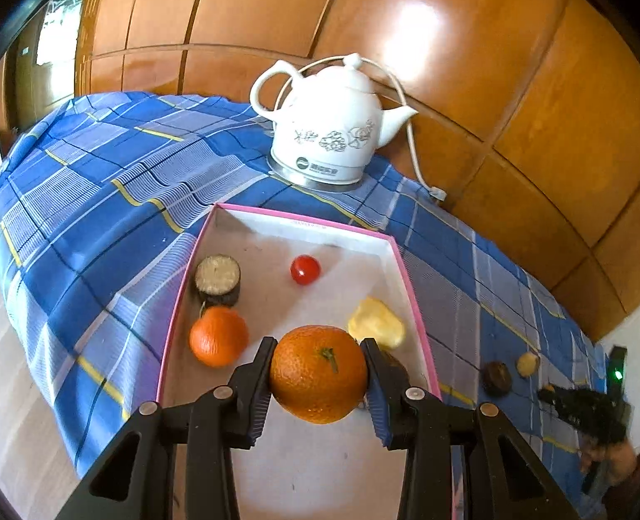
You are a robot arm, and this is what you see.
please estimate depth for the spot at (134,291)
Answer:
Approx. 16.5cm.
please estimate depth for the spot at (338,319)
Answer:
Approx. 21.3cm.
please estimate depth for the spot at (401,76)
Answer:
Approx. 36.9cm.
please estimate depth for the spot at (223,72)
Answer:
Approx. 47.5cm.
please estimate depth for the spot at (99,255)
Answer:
Approx. 15.6cm.
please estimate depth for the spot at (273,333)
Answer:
Approx. 18.6cm.
